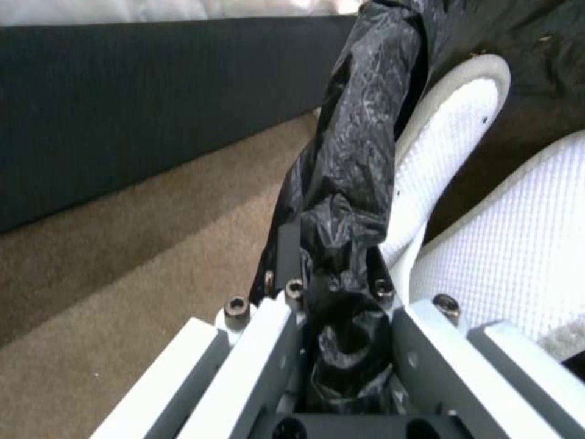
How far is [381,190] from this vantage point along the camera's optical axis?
0.11 m

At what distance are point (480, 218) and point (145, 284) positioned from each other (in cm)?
47.9

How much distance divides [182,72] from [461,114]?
11.03 inches

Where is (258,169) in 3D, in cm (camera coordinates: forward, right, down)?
(74.0, -8.5, -8.5)

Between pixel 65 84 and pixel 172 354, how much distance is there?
10.22 inches

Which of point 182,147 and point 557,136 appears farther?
point 182,147

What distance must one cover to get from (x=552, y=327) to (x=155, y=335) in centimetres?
47.5

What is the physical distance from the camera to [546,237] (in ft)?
0.55

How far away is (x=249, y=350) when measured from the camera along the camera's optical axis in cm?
7.5

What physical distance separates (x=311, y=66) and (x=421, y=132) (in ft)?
1.26

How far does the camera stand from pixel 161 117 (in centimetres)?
33.9

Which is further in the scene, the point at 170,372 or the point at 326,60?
the point at 326,60

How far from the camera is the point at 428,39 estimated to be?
13.1 cm

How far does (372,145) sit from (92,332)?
0.47 metres

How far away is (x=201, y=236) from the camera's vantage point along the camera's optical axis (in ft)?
1.91

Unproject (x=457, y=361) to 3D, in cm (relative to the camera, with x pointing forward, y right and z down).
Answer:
(6.9, 3.8, 2.5)

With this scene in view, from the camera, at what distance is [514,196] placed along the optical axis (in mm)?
184

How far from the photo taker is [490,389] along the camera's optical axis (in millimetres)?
62

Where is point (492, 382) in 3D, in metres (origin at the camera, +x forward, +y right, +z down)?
(0.064, 0.043, 0.027)

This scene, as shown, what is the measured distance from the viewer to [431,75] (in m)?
0.14

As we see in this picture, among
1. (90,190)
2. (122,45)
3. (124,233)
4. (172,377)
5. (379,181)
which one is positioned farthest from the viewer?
(124,233)

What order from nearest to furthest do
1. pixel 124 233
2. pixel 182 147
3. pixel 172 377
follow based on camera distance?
pixel 172 377
pixel 182 147
pixel 124 233

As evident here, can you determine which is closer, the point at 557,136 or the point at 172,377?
the point at 172,377
